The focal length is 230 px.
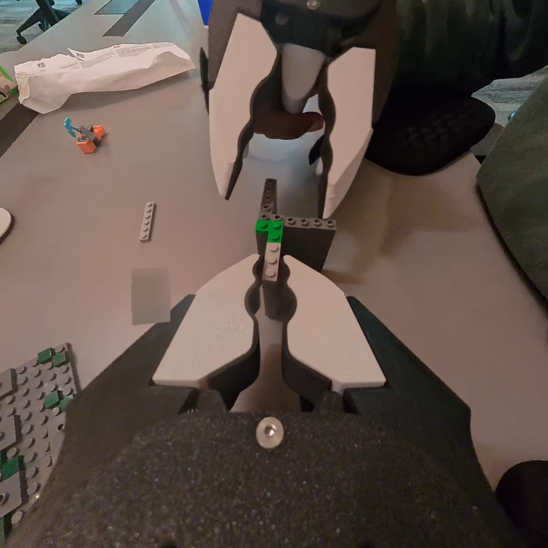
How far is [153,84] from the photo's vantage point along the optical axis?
368 mm

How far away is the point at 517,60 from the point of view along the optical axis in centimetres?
24.4

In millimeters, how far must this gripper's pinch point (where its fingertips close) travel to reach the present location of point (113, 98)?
406

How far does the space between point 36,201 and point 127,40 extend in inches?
19.93

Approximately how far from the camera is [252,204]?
23.6cm

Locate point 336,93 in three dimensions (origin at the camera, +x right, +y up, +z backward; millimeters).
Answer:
(35, 100, -128)

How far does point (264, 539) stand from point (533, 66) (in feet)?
1.462

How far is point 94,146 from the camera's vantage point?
28.2 centimetres

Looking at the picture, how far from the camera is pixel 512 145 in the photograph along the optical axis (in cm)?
19.5

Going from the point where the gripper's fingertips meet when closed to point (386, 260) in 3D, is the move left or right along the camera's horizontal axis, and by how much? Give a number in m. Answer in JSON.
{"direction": "right", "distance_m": 0.099}

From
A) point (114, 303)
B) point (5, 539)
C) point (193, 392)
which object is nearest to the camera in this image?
point (193, 392)

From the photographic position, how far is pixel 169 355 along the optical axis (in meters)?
0.069

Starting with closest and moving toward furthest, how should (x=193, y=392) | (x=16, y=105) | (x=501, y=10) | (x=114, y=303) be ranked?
(x=193, y=392) → (x=114, y=303) → (x=501, y=10) → (x=16, y=105)

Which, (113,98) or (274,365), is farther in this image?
(113,98)

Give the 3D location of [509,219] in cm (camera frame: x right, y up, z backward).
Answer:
(19.2, 4.4, -18.7)

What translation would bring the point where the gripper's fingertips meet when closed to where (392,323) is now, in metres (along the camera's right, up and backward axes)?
(0.090, -0.046, -0.029)

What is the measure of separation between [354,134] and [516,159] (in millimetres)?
164

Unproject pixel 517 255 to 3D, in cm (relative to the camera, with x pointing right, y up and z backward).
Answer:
(19.6, 1.5, -18.5)

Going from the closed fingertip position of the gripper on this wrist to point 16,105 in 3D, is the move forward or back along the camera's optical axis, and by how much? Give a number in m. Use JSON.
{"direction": "forward", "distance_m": 0.199}

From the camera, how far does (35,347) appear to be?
16.8 cm

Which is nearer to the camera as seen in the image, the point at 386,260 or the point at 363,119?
the point at 363,119

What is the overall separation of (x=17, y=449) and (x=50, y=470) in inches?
1.03

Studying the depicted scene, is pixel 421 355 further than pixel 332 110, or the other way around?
pixel 421 355

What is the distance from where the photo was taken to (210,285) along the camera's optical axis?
0.326ft

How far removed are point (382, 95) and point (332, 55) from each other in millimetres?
39

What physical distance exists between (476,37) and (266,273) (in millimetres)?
336

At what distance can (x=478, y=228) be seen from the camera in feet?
0.703
